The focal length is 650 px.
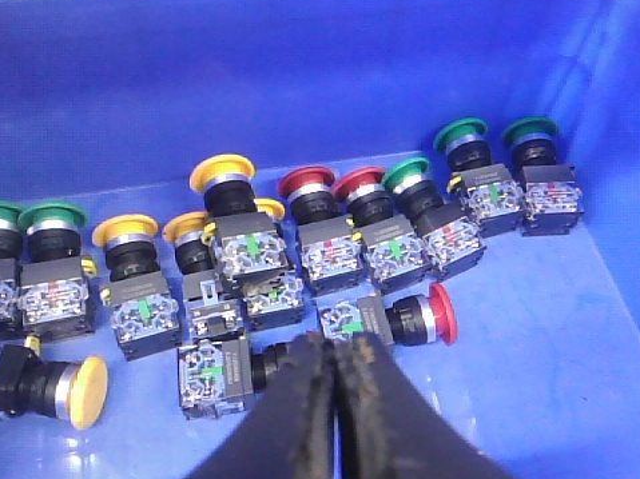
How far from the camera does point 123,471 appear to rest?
0.35 meters

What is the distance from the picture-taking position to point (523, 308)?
16.12 inches

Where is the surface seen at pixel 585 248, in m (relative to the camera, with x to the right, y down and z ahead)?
(0.176, 0.006, 0.433)

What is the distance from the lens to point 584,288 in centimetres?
41.8

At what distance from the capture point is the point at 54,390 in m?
0.34

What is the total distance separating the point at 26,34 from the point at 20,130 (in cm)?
6.9

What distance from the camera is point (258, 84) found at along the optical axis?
0.38 m

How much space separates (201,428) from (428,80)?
248 mm

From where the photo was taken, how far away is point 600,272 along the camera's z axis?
424mm

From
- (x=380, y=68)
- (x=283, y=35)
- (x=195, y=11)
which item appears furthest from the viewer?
(x=380, y=68)

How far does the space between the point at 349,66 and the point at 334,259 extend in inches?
4.55

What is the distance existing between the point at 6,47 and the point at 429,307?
0.26 meters

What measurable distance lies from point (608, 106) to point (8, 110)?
348 millimetres

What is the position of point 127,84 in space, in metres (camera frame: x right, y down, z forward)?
(-0.106, -0.085, 0.363)

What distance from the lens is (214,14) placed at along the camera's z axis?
13.22 inches

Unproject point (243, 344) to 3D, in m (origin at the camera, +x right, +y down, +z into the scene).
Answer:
(-0.042, 0.059, 0.368)

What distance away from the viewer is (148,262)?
390 mm

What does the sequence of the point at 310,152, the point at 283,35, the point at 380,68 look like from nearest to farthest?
the point at 283,35
the point at 380,68
the point at 310,152

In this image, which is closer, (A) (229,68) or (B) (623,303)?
(A) (229,68)

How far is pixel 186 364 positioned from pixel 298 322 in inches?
2.84

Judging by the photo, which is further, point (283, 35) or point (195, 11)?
point (283, 35)

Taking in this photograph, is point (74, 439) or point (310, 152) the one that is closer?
point (74, 439)

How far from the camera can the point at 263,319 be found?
0.39m
